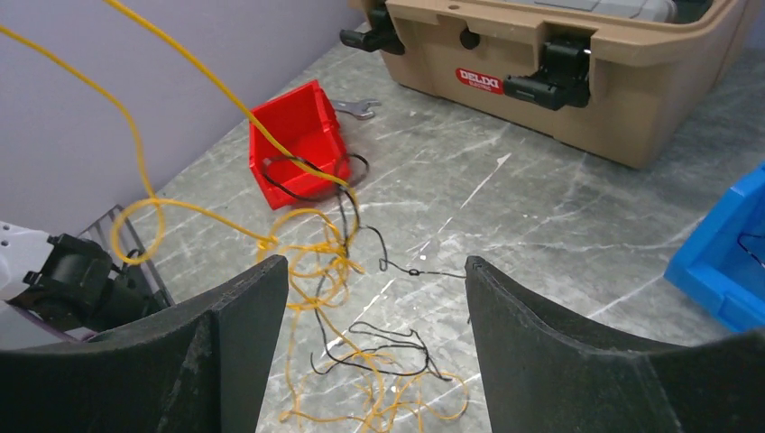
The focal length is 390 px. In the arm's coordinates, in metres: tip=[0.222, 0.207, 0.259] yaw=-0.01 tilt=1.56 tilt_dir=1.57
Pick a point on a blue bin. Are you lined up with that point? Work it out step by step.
Blue bin: at (705, 256)
Spot straight below the gripper: (476, 415)
Error right in the picture ≈ 0.194 m
Error up in the picture ≈ 0.085 m
Picture right, in the arm's axes = (cos(yaw), sin(yaw)) = (cos(-0.01), sin(-0.01)) = (1.000, -0.010)
Picture up, in the arm's axes = (-sin(yaw), cos(yaw)) = (0.010, 1.000)
Move = error right * picture right + error up * picture up = 0.194 * (1.000, -0.010) + 0.085 * (0.010, 1.000) = (0.195, 0.083) m
Goal = tip + move = (0.222, 0.207) + (0.195, 0.083) = (0.417, 0.290) m
Length of the move = sqrt(0.195^2 + 0.083^2) = 0.212 m
Lined up (within 0.02 m)? 0.212 >= 0.02, so no
